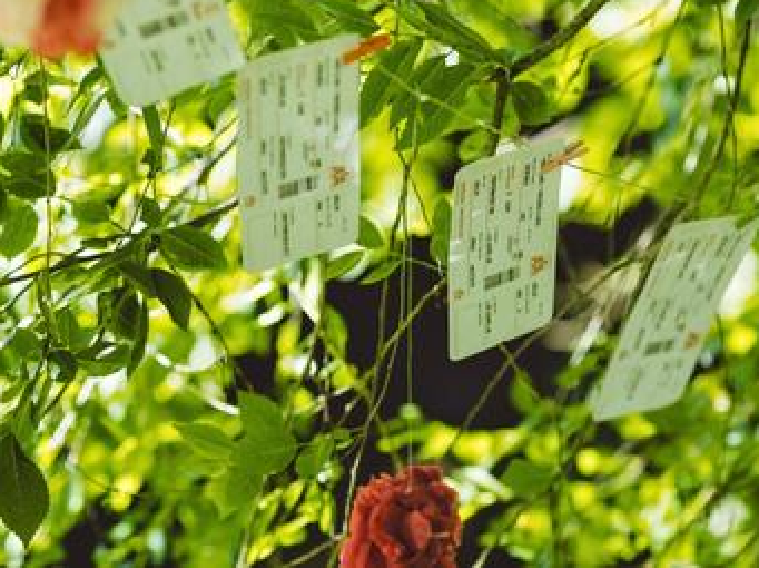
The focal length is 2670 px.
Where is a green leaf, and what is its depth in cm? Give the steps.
Position in the image: (16, 488)
Endpoints: (3, 439), (27, 544)
Size in pixels = sqrt((27 - 3)^2 + (544 - 439)^2) = 108 px
True size: about 6.9 cm
Distance = focal length * true size / size in pixels = 2670 * 6.9 / 108 = 170.6 cm
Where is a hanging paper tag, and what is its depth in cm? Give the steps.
Position in the image: (299, 152)
Endpoints: (286, 261), (308, 45)
Size in pixels = sqrt((308 - 286)^2 + (261 - 45)^2) = 217 px
True size: about 13.4 cm
Distance = focal length * true size / size in pixels = 2670 * 13.4 / 217 = 164.9 cm
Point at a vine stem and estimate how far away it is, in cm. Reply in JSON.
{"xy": [16, 277], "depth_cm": 182.2}
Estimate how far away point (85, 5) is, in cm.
149.8
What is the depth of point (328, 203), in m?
1.688
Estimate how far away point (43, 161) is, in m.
1.864
